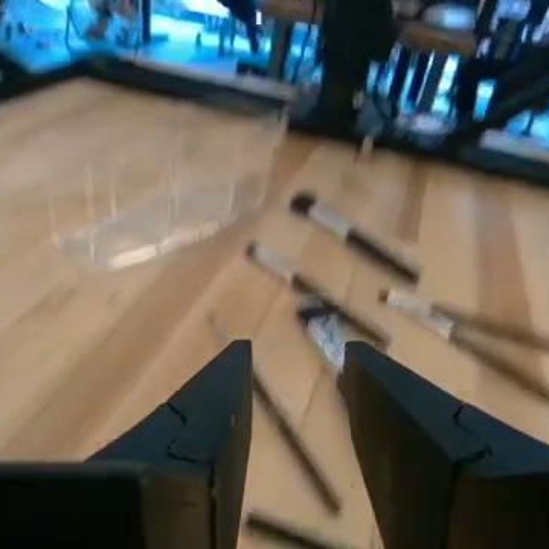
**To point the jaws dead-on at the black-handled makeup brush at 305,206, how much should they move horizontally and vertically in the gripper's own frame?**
Right by 1.3 inches / down by 1.5 inches.

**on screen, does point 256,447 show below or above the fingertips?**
Below.

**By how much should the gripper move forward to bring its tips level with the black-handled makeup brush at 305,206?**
14.1 inches.

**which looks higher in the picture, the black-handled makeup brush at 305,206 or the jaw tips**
The black-handled makeup brush at 305,206.

